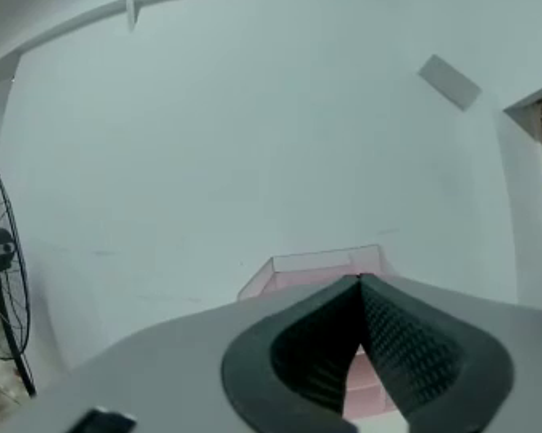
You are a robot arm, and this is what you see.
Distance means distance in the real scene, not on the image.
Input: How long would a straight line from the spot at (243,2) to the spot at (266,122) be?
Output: Roughly 22.6 in.
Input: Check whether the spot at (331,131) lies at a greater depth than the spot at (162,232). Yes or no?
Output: No.
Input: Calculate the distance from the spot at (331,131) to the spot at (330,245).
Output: Roughly 14.5 in.
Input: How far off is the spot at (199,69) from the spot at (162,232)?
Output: Roughly 23.2 in.
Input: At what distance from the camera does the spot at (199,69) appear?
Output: Roughly 32.7 in.
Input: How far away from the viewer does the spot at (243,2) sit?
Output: Roughly 31.6 in.
